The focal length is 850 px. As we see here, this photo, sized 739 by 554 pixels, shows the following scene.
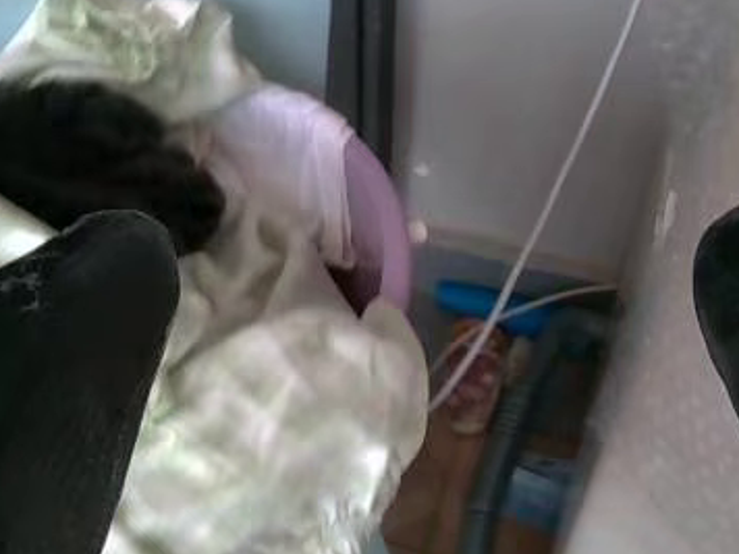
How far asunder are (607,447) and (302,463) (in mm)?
184

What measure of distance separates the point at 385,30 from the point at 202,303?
2.091 feet

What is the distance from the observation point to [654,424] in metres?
0.401

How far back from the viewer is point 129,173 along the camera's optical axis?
0.430 meters

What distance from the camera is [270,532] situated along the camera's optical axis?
1.090 ft

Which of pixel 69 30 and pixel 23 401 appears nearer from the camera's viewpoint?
pixel 23 401

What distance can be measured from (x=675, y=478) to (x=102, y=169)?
12.63 inches

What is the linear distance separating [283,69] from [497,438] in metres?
0.536

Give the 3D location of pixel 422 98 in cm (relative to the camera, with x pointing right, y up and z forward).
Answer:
(6.4, 21.6, 100.2)

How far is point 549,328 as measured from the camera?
41.08 inches

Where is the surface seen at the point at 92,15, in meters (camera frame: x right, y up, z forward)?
(-0.162, 0.153, 0.484)

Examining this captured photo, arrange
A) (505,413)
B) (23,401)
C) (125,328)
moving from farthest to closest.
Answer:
(505,413) → (125,328) → (23,401)

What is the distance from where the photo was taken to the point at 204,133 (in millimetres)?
496

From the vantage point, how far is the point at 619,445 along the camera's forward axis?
0.428 meters

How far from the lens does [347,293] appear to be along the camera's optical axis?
45.3 cm

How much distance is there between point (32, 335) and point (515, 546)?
3.035 ft

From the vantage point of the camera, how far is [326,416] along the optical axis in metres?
0.342

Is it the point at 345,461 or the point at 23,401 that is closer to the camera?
the point at 23,401

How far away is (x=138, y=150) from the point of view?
17.17 inches

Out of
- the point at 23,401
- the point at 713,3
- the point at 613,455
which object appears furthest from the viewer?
the point at 613,455

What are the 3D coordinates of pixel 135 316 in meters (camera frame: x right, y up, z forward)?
(-0.026, -0.004, 0.093)

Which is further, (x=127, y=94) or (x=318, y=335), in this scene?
(x=127, y=94)

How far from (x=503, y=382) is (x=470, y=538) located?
20.3 cm
